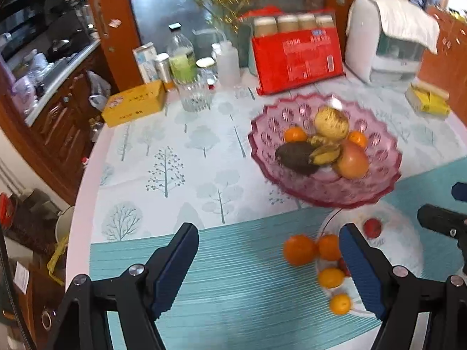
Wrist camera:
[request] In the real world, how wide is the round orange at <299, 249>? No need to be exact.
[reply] 5cm, roughly.
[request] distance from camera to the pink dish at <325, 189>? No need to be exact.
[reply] Estimated at 37cm.
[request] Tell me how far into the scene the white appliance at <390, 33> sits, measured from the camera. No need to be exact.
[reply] I'd say 42cm.
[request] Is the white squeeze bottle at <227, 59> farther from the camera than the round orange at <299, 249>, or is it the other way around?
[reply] the white squeeze bottle
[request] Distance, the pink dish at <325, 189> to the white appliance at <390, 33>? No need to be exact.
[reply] I get 45cm.
